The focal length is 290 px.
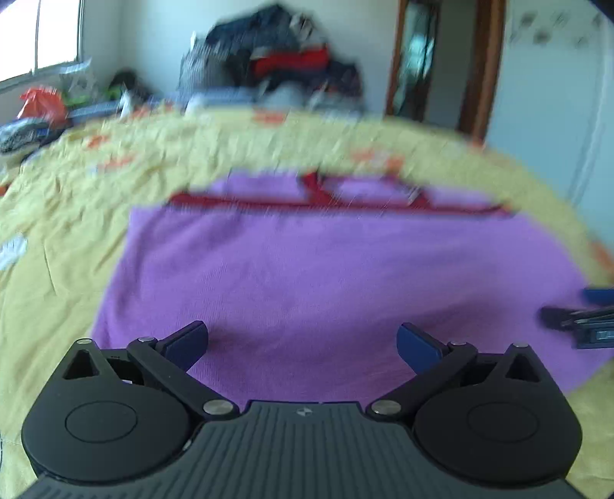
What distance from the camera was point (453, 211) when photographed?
0.299 meters

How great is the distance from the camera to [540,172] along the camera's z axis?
32.24 inches

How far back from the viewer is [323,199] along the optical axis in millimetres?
292

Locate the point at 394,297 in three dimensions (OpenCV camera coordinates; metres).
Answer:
(0.060, 0.026, 0.186)

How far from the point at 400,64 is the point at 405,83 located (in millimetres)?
1815

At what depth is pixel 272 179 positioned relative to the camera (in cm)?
31.6

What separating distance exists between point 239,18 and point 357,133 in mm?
1977

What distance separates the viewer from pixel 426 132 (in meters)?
0.655

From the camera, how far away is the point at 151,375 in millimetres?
69

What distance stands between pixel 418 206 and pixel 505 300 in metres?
0.148

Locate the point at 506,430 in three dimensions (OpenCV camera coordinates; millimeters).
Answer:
(44, 38, 43)

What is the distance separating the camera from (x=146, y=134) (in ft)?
1.592

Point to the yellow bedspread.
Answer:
[57,230]

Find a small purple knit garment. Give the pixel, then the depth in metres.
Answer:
(314, 268), 0.205 metres

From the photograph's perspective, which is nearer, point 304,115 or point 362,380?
point 362,380

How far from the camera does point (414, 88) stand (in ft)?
11.112

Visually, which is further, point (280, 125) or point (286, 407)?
point (280, 125)

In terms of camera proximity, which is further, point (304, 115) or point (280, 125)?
point (304, 115)

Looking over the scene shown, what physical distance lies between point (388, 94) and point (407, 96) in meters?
1.912
